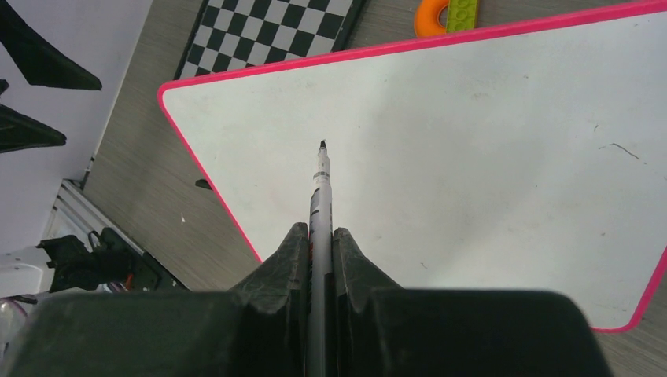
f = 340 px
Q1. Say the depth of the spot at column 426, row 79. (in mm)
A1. Maybe 227 mm.

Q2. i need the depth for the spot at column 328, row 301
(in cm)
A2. Around 10.0 cm.

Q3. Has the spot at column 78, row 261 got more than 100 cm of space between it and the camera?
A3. nope

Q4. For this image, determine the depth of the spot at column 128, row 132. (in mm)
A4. 717 mm, roughly.

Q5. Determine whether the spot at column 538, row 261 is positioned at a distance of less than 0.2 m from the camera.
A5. nope

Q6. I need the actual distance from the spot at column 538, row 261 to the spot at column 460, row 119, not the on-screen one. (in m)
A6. About 0.155 m.

